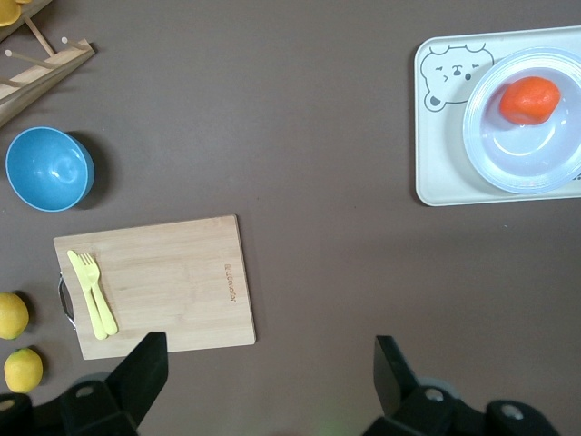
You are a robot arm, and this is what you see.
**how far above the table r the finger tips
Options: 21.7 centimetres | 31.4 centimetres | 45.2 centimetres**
45.2 centimetres

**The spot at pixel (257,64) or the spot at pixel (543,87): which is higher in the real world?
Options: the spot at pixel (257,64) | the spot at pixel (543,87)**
the spot at pixel (543,87)

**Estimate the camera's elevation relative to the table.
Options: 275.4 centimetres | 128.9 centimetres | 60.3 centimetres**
60.3 centimetres

